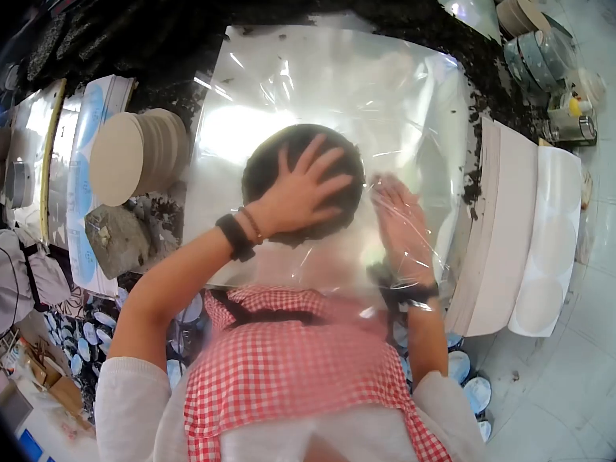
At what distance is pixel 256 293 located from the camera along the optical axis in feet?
1.30

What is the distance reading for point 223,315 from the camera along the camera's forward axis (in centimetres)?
38.7

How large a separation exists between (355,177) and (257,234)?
0.16 metres

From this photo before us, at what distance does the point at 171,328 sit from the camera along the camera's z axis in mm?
771

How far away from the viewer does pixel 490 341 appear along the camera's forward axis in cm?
70.9

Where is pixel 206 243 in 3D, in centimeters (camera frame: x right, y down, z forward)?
(-12.7, 1.5, 28.7)

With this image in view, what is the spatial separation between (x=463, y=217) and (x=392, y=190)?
7.73 inches

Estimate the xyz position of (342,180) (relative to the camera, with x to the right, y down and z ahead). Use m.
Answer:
(0.048, -0.071, 0.339)

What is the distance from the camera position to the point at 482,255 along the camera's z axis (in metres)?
0.43

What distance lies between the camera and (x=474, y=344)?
30.69 inches

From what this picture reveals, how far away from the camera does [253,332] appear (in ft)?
0.77

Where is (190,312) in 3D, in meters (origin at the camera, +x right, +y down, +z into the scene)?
(-0.414, 0.283, 0.751)

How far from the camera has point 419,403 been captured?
235 millimetres

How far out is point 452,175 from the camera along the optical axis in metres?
0.43
